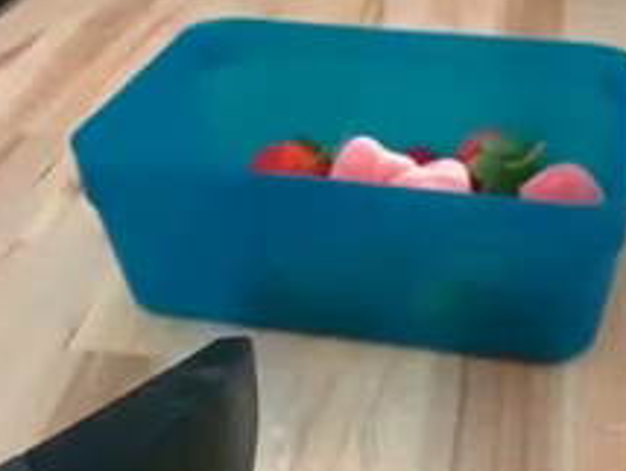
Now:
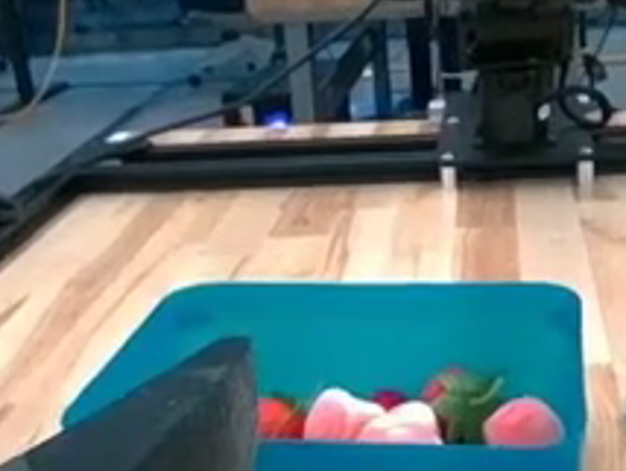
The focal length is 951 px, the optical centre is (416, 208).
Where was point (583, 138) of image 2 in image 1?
out of view
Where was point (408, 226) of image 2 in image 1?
out of view
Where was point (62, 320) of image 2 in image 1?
[79, 58]
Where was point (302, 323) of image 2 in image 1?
[333, 69]
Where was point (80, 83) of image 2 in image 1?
out of view
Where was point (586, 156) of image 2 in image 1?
out of view
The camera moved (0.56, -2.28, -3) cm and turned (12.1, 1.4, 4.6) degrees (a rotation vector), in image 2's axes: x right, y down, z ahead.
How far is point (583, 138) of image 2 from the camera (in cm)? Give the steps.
Match in image 1: out of view, so can't triangulate
Estimated depth ≈ 76.2 cm
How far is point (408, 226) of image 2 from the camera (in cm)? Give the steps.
Match in image 1: out of view, so can't triangulate
Estimated depth ≈ 67.5 cm
